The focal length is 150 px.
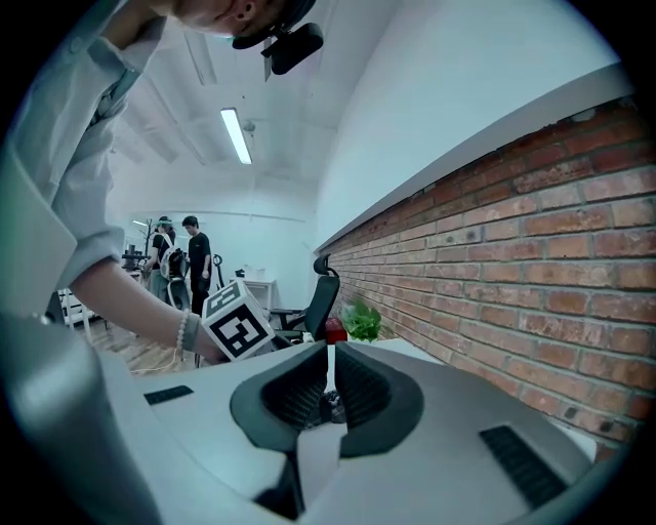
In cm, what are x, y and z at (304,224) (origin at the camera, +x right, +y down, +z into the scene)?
(-60.1, -98.5, 378.8)

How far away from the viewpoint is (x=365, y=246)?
1.22 metres

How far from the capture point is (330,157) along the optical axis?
2346 millimetres

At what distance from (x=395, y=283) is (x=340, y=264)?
1054mm

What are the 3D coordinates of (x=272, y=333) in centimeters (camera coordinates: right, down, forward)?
(-7.1, 8.8, 17.7)

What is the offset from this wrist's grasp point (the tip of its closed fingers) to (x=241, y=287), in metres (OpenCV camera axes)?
(-0.106, -0.021, 0.078)

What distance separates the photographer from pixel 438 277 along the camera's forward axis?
1.740ft

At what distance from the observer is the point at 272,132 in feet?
7.06

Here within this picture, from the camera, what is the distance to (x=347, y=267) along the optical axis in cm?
157.3

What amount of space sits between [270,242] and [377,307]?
3.27m

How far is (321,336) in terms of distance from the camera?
1.16m

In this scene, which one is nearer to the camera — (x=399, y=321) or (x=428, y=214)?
(x=428, y=214)

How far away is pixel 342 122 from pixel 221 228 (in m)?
3.43

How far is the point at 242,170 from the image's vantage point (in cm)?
336.1

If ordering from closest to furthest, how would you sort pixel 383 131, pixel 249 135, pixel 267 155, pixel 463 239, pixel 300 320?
1. pixel 463 239
2. pixel 383 131
3. pixel 300 320
4. pixel 249 135
5. pixel 267 155

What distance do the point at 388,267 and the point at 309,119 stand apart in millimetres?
2517

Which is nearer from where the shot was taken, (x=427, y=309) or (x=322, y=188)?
(x=427, y=309)

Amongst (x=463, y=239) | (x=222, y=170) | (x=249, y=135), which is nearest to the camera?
(x=463, y=239)

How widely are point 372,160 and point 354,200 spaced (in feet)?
1.10

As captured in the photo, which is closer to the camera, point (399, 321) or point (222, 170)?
point (399, 321)

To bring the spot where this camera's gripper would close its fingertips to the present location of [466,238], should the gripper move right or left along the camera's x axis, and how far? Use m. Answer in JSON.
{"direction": "right", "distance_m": 0.475}

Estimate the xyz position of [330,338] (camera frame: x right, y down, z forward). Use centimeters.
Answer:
(1.6, 71.0, 136.6)

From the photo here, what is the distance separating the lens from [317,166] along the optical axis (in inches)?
123.73

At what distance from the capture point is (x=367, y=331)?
45.9 centimetres

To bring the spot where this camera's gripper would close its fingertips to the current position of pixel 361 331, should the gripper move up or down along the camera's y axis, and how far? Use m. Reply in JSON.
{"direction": "down", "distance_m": 0.161}

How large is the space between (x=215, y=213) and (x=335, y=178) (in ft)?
10.68

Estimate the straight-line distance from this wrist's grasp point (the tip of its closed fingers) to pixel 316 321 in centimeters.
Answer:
115.1
